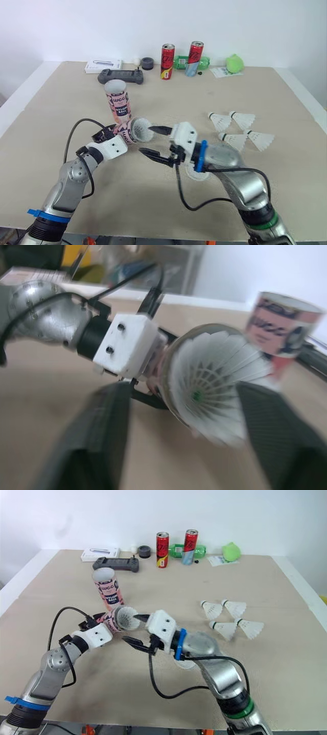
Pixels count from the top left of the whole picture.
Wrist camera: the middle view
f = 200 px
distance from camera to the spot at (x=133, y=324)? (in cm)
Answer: 16.0
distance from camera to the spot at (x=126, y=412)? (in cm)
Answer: 8.6
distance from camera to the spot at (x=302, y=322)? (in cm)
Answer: 20.6
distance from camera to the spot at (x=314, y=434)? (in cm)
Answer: 6.5
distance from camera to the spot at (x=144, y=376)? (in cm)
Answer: 18.2
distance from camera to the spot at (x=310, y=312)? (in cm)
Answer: 20.2
